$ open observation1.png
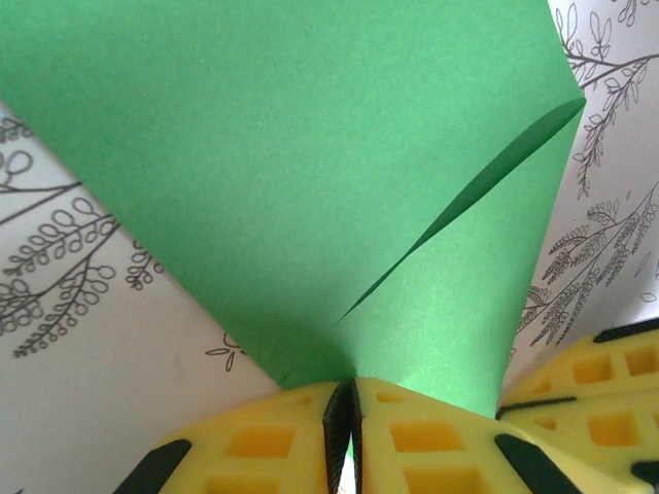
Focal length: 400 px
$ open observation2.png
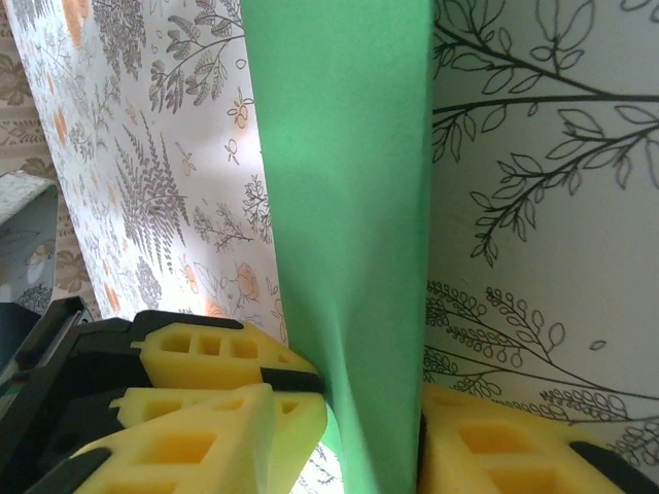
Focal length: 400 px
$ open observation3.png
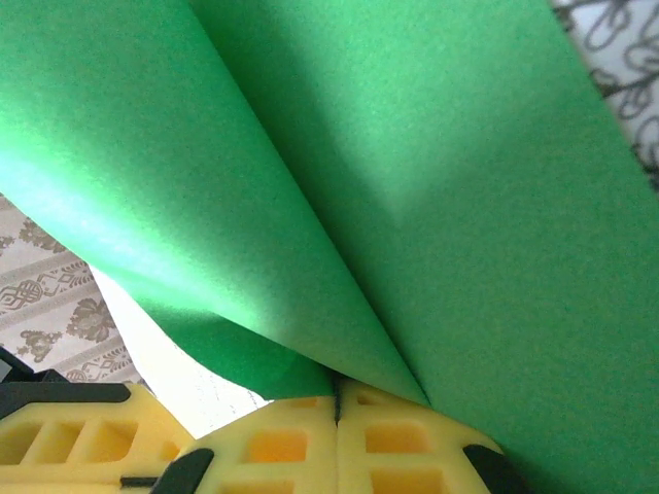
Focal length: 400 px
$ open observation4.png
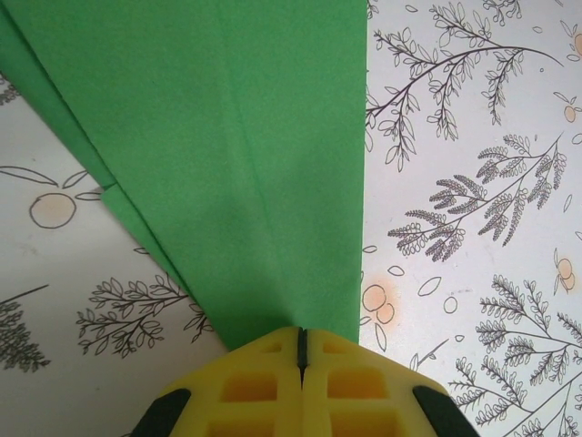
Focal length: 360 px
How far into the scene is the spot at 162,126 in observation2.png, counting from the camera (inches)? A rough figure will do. Around 8 in
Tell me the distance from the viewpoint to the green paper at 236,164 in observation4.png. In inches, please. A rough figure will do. Around 4 in
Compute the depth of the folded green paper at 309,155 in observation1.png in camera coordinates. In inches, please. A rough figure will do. Around 3 in
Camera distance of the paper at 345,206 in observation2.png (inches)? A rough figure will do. Around 3 in
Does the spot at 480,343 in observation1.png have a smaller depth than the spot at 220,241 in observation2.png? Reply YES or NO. YES
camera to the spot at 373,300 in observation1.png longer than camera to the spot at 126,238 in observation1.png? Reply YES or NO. YES
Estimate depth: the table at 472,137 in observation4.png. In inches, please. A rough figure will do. Around 5 in
